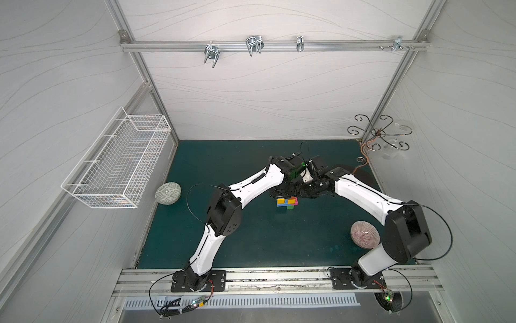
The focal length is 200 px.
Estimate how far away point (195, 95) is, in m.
1.028
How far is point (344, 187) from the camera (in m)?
0.585
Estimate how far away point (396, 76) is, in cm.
93.5
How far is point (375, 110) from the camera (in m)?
1.106
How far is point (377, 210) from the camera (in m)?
0.491
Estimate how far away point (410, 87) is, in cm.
89.6
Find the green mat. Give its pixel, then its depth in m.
(336, 231), 0.842 m
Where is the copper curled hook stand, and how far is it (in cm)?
(375, 134), 82.5 cm
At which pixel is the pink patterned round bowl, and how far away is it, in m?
(365, 235), 0.847 m
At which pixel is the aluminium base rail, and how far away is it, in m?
(424, 279), 0.763 m
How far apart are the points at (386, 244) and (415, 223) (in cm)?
8.3
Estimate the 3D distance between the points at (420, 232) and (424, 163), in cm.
47.3
